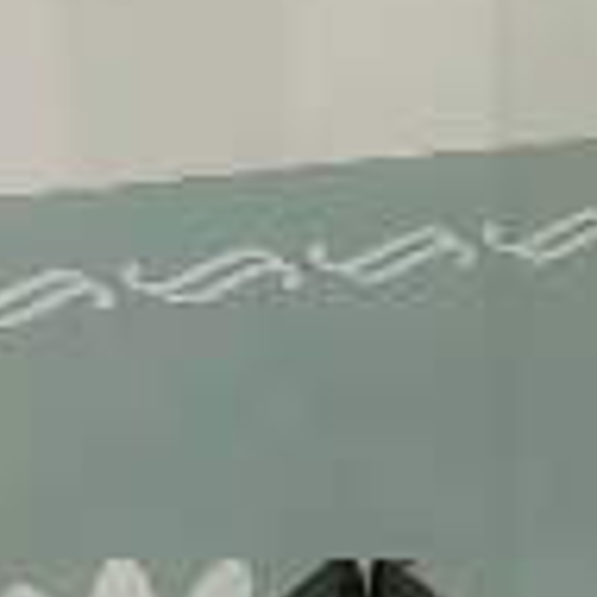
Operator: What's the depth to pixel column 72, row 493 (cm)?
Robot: roughly 28.4 centimetres
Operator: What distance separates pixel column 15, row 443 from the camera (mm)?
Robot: roughly 279 millimetres
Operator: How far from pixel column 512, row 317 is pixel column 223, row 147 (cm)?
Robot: roughly 6.8 centimetres
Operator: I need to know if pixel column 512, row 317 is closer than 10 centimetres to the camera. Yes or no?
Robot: no
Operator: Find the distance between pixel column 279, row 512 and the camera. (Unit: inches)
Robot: roughly 11.7 inches
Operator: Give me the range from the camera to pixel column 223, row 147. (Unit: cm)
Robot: roughly 27.5 centimetres
